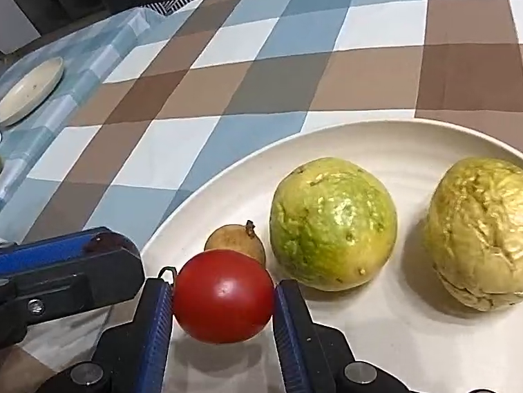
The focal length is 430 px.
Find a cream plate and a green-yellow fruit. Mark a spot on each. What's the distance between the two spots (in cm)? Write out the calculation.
Cream plate: at (34, 87), depth: about 82.3 cm
Green-yellow fruit: at (333, 215), depth: about 13.9 cm
Gap across the image: about 49.1 cm
Depth gap = 82.3 - 13.9 = 68.4 cm
Distance = sqrt(gap across the image^2 + depth gap^2) = sqrt(49.1^2 + 68.4^2) = 84.2 cm
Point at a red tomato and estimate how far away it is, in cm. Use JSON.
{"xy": [222, 290], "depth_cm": 11.7}
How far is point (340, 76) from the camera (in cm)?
26.3
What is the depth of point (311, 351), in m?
0.081
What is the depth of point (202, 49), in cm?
37.8
